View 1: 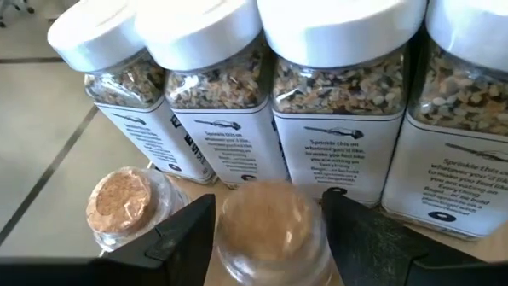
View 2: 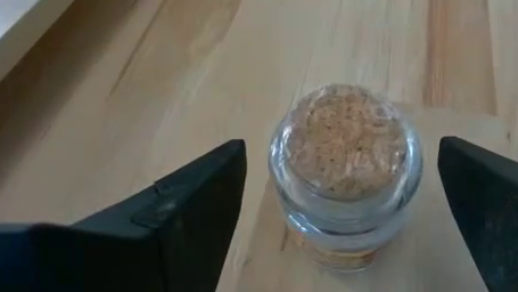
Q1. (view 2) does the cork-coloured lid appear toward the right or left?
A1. Right

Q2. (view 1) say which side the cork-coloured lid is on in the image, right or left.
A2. Left

